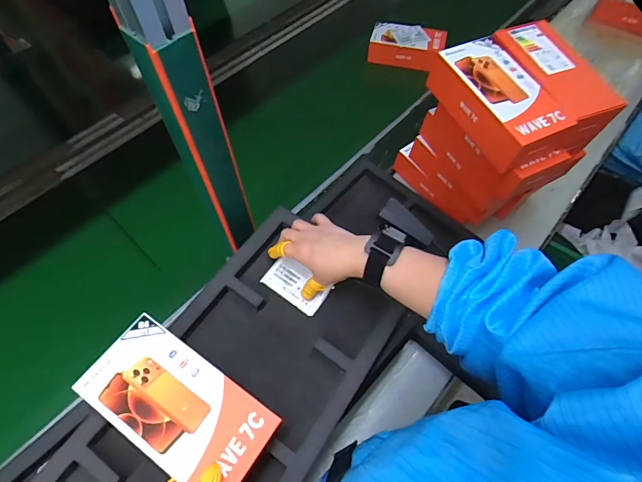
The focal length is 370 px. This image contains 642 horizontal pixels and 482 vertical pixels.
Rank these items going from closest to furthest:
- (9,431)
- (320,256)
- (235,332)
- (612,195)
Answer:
(320,256)
(235,332)
(9,431)
(612,195)

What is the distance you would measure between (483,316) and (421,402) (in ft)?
1.027

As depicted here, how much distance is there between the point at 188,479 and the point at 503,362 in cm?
28.3

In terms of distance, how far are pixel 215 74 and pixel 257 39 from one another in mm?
166

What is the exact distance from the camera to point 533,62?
1.648 ft

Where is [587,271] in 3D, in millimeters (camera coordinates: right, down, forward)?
(208, 24, 292)

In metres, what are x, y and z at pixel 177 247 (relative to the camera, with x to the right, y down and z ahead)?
(-0.265, 0.012, 0.693)

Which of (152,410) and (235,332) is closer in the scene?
(152,410)

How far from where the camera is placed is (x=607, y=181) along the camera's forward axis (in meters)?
0.950

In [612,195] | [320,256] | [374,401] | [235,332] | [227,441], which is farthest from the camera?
[612,195]

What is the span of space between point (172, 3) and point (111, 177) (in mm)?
1173

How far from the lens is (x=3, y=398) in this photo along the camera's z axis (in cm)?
66.2

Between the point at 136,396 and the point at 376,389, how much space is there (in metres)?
0.350

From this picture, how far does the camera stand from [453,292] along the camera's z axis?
34.1 centimetres

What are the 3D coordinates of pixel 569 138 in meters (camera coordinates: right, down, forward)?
(0.328, -0.135, 0.493)

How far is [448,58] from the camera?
49.7 centimetres

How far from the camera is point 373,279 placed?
0.398m

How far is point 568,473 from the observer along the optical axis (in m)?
0.170

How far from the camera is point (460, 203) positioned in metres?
0.653

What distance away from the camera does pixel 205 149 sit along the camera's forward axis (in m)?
0.390

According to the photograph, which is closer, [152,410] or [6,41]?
[152,410]

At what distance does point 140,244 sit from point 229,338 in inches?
13.05
